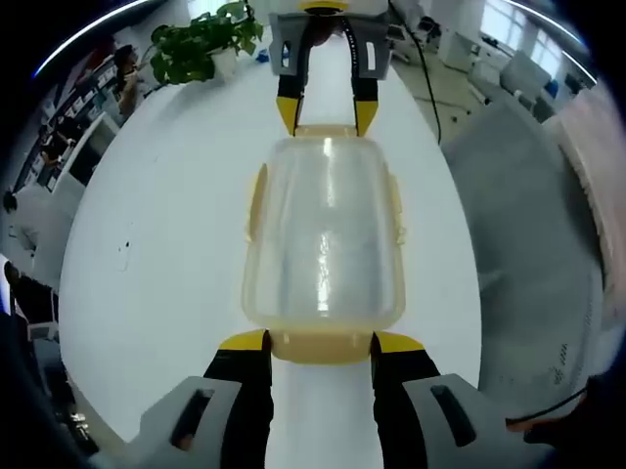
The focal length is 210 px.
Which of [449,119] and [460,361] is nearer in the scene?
[460,361]

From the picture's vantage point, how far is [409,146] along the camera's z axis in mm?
304

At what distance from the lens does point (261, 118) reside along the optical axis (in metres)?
0.358

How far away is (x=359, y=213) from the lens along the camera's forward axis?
206 mm

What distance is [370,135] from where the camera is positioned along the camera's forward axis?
0.316 m

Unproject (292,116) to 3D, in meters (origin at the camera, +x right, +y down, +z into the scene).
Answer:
(-0.026, -0.115, 0.177)

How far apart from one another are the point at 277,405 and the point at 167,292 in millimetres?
214

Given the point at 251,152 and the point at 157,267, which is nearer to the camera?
the point at 157,267

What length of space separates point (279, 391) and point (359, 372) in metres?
0.093

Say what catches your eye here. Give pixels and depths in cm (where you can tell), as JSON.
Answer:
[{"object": "yellow end latch", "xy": [321, 348], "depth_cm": 10.7}, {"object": "grey mesh chair", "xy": [528, 225]}, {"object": "clear plastic container", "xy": [323, 234]}, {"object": "white table", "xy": [147, 244], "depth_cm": 26.9}, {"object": "potted plant", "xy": [201, 44]}]

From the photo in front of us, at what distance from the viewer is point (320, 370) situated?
191mm

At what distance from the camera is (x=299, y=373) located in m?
0.190

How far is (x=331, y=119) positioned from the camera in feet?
1.111

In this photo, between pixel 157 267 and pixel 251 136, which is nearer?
pixel 157 267

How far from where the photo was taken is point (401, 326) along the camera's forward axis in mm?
203

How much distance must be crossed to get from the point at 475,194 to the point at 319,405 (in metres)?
0.410

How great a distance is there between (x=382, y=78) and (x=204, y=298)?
311 millimetres

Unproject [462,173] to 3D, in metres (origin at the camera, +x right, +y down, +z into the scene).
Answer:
(0.257, -0.111, 0.298)
